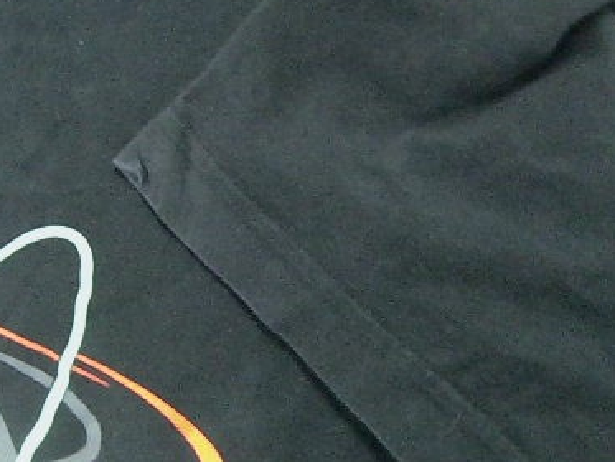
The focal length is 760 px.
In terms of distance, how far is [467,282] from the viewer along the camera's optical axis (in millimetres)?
195

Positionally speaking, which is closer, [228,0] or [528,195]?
[528,195]

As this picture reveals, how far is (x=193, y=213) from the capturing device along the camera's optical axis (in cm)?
22.2

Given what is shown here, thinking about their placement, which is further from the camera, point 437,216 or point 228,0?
point 228,0

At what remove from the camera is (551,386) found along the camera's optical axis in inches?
7.37

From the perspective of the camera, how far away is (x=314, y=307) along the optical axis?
209 millimetres

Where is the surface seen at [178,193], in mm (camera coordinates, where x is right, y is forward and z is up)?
(-38, 224, 11)

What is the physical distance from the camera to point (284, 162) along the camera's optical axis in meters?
0.21

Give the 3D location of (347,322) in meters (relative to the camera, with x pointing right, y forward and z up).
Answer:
(0.010, 0.205, -0.025)

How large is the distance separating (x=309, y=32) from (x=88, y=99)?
0.244 ft

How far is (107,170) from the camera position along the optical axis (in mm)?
231

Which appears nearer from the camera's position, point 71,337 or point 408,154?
point 408,154

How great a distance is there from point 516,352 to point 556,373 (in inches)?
0.39

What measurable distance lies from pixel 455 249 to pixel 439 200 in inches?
0.53

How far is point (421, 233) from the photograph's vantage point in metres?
0.20

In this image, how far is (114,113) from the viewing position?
0.23 metres

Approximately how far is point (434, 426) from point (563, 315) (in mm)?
42

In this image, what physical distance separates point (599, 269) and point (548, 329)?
18mm

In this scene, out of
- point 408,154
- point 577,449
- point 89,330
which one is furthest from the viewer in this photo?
point 89,330

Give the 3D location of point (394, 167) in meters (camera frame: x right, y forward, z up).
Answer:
(0.023, 0.203, 0.016)

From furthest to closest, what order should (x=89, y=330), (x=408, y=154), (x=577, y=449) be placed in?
(x=89, y=330) → (x=408, y=154) → (x=577, y=449)

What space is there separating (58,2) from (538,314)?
173mm

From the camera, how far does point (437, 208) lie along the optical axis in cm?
19.8
